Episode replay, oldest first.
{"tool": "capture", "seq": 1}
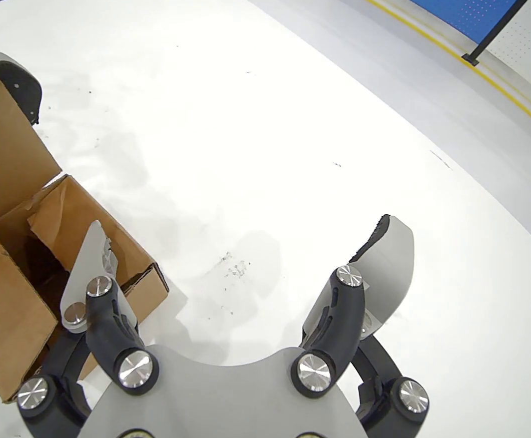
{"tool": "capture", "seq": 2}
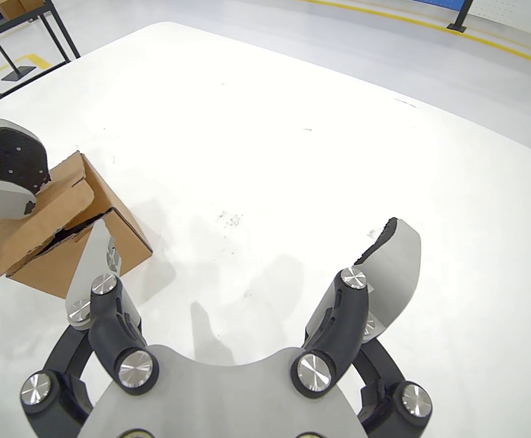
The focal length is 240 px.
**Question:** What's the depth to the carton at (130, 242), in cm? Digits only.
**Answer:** 18.8

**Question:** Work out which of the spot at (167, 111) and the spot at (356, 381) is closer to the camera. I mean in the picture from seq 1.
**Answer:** spot at (356, 381)

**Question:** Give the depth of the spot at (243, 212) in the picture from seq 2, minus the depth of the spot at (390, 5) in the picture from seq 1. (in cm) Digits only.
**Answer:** -184.5

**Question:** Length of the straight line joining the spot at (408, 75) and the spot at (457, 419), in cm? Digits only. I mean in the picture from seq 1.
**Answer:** 198.0

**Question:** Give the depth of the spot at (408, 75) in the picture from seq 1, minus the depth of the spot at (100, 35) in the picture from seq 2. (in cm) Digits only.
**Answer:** -47.9

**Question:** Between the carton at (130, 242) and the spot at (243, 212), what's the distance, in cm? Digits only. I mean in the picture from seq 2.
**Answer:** 11.2

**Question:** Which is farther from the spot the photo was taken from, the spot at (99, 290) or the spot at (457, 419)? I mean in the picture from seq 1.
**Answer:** spot at (457, 419)

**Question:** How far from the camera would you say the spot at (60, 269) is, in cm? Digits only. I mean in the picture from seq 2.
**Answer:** 15.6

